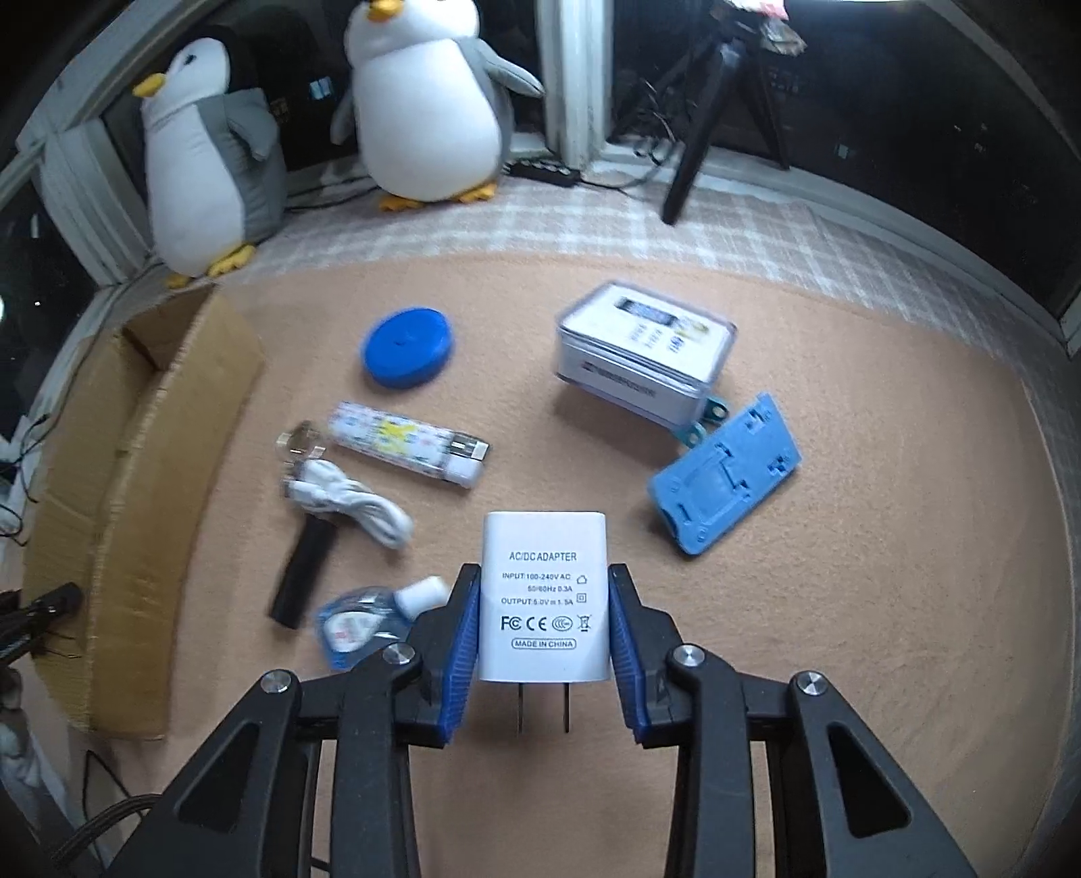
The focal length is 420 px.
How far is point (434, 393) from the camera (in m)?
0.203
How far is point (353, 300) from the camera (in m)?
0.242
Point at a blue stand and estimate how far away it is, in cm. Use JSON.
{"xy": [727, 473], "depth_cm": 16.2}
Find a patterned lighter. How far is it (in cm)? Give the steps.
Location: (406, 443)
Edge pixels: (398, 467), (413, 419)
Apparent size = √((413 − 398)² + (467 − 419)²) = 50 px
True size ≈ 2.2 cm
Distance from the camera = focal length × true size / apparent size = 420 × 2.2 / 50 = 18.5 cm
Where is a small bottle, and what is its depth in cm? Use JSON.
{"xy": [365, 618], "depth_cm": 14.0}
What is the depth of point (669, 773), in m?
0.124
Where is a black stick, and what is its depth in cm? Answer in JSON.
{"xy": [305, 575], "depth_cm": 15.3}
